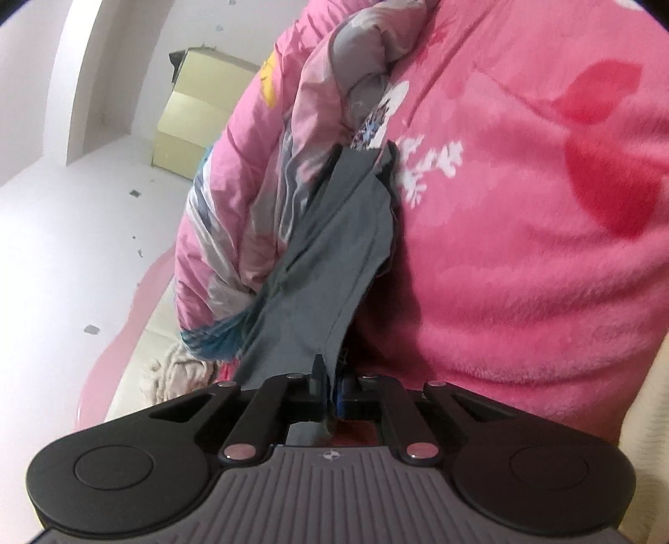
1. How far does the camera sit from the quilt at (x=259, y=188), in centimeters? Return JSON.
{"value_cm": 64.8}
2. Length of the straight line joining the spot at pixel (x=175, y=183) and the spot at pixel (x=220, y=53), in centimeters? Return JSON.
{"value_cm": 116.1}
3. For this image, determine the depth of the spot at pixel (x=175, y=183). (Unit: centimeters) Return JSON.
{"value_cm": 228.3}
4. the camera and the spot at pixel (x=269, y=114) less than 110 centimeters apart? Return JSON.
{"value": true}
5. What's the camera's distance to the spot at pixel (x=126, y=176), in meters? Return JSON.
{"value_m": 2.024}
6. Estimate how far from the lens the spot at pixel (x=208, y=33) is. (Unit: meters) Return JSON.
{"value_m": 1.819}
